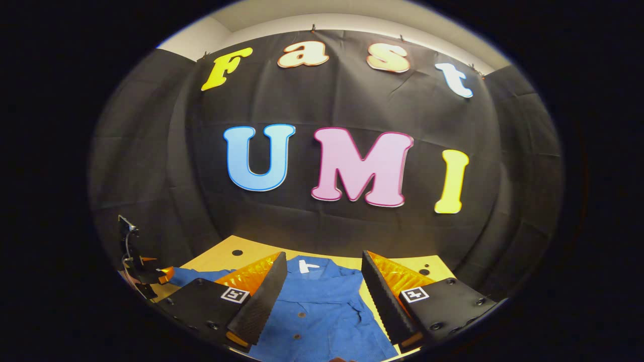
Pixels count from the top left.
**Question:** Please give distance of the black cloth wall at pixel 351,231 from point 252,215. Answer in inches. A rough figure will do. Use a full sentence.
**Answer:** The distance of the black cloth wall at pixel 351,231 from point 252,215 is about 18 inches.

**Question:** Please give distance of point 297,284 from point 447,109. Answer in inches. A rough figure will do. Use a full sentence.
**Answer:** The distance of point 297,284 from point 447,109 is about 39 inches.

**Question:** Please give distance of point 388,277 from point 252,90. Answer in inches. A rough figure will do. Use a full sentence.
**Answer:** The distance of point 388,277 from point 252,90 is about 31 inches.

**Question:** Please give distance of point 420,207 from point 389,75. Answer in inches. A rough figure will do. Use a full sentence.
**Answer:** The distance of point 420,207 from point 389,75 is about 25 inches.

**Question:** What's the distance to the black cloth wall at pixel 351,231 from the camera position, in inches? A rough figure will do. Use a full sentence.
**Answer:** The black cloth wall at pixel 351,231 appears at a camera distance of 25 inches.

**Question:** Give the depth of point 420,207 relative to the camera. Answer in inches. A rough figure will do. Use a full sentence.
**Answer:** Point 420,207 is at a depth of 22 inches.

